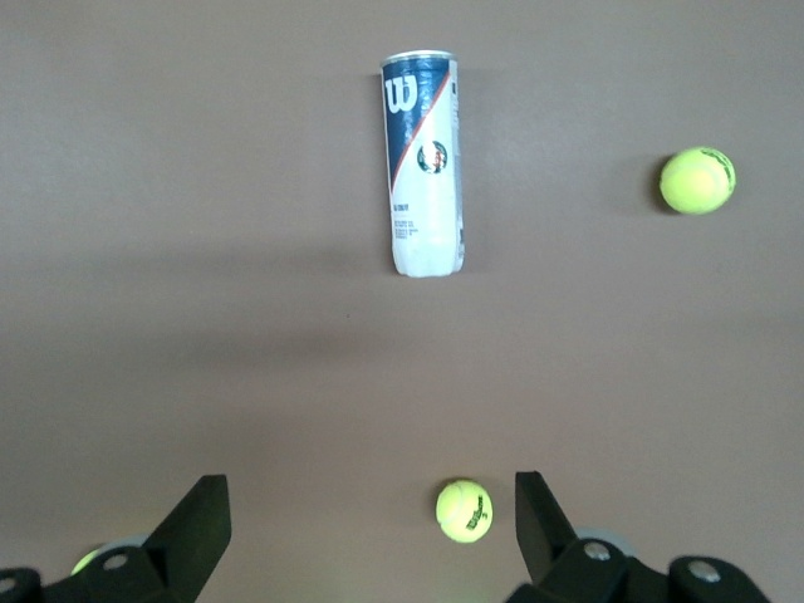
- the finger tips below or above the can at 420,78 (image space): below
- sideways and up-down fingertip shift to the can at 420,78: 3 cm right; 23 cm up
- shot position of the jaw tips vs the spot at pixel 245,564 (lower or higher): higher
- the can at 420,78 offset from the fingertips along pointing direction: 30 cm
